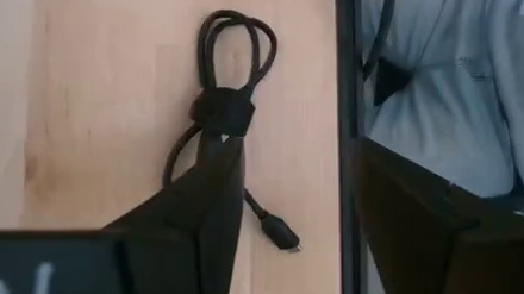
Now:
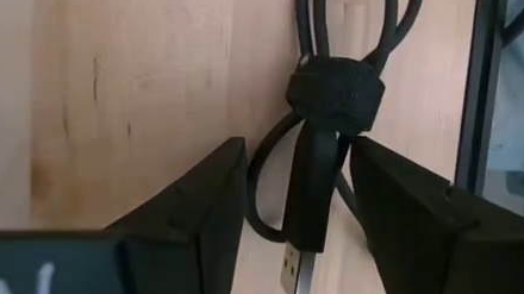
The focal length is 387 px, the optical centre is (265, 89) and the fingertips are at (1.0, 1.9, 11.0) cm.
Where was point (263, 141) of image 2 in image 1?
[177, 141]
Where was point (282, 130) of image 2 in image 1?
[189, 135]
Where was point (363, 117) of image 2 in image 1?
[239, 127]
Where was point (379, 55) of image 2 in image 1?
[248, 87]
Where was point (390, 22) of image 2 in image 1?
[255, 66]
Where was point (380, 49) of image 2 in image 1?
[249, 83]
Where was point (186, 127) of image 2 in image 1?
[127, 133]
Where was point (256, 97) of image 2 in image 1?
[172, 115]
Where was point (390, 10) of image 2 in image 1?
[255, 59]
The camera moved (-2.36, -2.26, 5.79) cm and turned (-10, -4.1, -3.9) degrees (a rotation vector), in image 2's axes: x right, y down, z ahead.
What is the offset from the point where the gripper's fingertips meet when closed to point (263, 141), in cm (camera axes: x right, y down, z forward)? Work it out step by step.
In image 1: (177, 141)
Lens distortion: small
With the camera's turn undone = (177, 141) rotated by (10, 4.1, 3.9) degrees = (205, 68)
Parallax in y = 68 - 141 = -73 px
Pixels from centre = 68 - 89 = -21 px
Depth = (focal length * move down - pixels from centre * move ahead) / parallax = (387 * (-2.26) - (-21) * 5.79) / (-73) = (-874.62 - (-121.59)) / (-73) = -753.03 / (-73) = 10.3 cm
Right of the camera = (x - centre x) * depth / focal length = (263 - 265) * 10.3 / 387 = -0.1 cm
Down from the camera = (y - centre y) * depth / focal length = (141 - 89) * 10.3 / 387 = 1.4 cm
Offset = (right, down, depth) - fingertips = (-0.1, 1.4, 10.3) - (1.0, 1.9, 11.0) = (-1.1, -0.5, -0.7) cm
If I closed now, would that point be between the fingertips? yes
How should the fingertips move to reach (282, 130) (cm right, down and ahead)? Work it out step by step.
In image 1: (189, 135)
Lens distortion: small
With the camera's turn undone = (189, 135) rotated by (10, 4.1, 3.9) degrees = (217, 63)
Parallax in y = 63 - 130 = -67 px
Pixels from centre = 63 - 89 = -26 px
Depth = (focal length * move down - pixels from centre * move ahead) / parallax = (387 * (-2.26) - (-26) * 5.79) / (-67) = (-874.62 - (-150.54)) / (-67) = -724.08 / (-67) = 10.8 cm
Right of the camera = (x - centre x) * depth / focal length = (282 - 265) * 10.8 / 387 = 0.5 cm
Down from the camera = (y - centre y) * depth / focal length = (130 - 89) * 10.8 / 387 = 1.1 cm
Offset = (right, down, depth) - fingertips = (0.5, 1.1, 10.8) - (1.0, 1.9, 11.0) = (-0.5, -0.8, -0.2) cm
If I closed now, would that point be between the fingertips? yes
